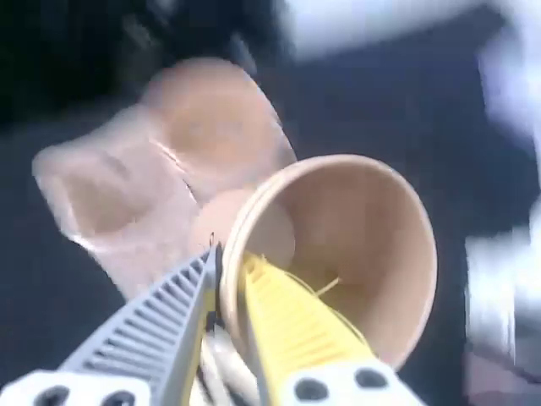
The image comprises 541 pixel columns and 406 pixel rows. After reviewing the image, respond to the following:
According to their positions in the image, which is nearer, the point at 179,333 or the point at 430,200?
the point at 179,333

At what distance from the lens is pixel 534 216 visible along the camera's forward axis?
0.418 meters

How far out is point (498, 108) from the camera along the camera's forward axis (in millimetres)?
493

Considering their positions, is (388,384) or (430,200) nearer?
(388,384)

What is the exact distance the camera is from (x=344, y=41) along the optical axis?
0.552 metres

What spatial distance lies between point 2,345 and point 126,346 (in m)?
0.347

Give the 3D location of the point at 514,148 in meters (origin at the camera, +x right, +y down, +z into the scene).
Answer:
(0.296, -0.066, 0.462)

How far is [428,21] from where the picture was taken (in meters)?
0.574

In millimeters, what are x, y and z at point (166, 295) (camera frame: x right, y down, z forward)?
(-28, 25, 103)

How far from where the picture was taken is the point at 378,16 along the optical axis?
0.581 meters

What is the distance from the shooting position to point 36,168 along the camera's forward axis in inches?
17.26

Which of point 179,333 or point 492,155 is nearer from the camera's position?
point 179,333

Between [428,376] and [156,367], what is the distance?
1.082 feet

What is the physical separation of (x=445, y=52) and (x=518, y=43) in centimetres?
11.5

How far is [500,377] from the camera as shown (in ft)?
1.120

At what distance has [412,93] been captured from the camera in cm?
50.2

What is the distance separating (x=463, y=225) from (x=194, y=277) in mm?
377
